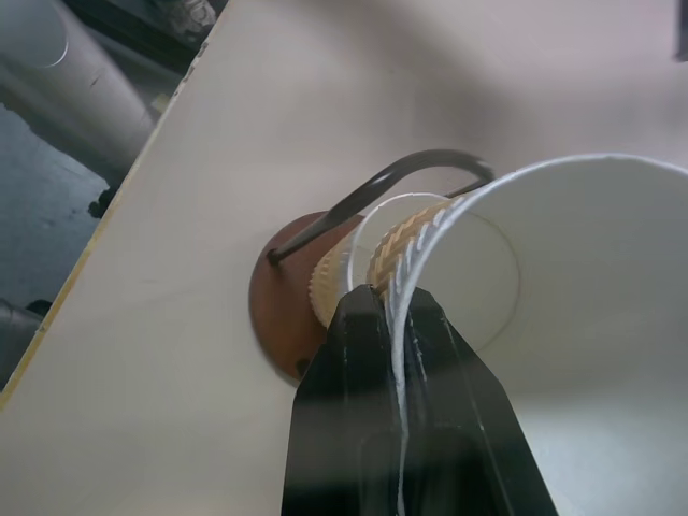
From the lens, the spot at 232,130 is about 26 cm away.
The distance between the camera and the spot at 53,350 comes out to 21 cm.
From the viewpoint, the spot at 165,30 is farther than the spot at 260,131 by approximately 68 cm.
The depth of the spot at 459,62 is 34 cm.
